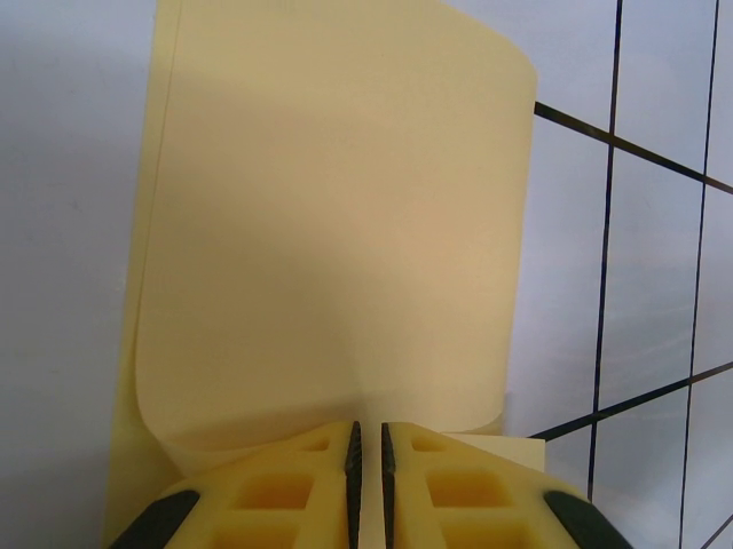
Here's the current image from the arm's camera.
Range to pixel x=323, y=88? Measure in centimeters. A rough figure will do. It's 9 centimeters away.
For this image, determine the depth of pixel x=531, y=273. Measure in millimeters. Somewhere near 134 millimeters.
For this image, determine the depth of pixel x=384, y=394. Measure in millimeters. It's roughly 100 millimeters from the lens.
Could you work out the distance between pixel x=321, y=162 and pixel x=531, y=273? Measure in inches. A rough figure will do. approx 3 inches
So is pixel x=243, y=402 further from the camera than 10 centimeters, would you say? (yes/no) no
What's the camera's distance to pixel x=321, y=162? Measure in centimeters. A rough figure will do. Looks like 9 centimeters.
